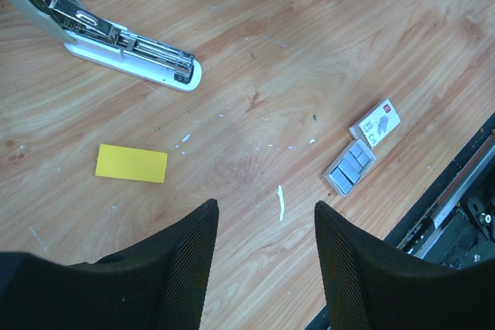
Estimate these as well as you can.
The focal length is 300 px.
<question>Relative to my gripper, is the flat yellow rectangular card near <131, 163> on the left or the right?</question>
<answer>Left, I think.</answer>
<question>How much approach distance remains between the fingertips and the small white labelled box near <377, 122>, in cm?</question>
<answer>About 16 cm.</answer>
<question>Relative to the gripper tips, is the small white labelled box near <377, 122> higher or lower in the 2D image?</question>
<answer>The small white labelled box near <377, 122> is higher in the 2D image.</answer>
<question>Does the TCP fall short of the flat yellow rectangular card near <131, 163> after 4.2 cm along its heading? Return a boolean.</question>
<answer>True</answer>
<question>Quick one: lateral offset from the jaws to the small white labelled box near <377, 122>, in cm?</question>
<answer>That's 12 cm to the right.</answer>
